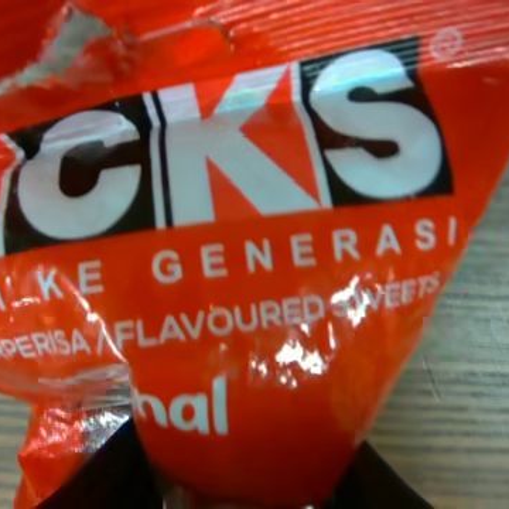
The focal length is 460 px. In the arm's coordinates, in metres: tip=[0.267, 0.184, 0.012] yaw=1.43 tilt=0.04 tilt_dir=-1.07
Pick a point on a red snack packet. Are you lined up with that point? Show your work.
Red snack packet: pixel (214, 212)
Where the gripper would land: (240, 350)
Offset right in the image ≈ -0.004 m
Offset up in the image ≈ 0.049 m
Image right, in the arm's axes = (cos(yaw), sin(yaw)) = (cos(1.43), sin(1.43)) = (0.140, 0.990)
Image up, in the arm's axes = (-sin(yaw), cos(yaw)) = (-0.990, 0.140)
Move = offset right * image right + offset up * image up = -0.004 * (0.140, 0.990) + 0.049 * (-0.990, 0.140) = (-0.049, 0.003) m
Goal = tip + move = (0.267, 0.184) + (-0.049, 0.003) = (0.218, 0.187) m
Length of the move = sqrt((-0.049)^2 + 0.003^2) = 0.049 m
Lined up (within 0.02 m)? 0.049 >= 0.02, so no
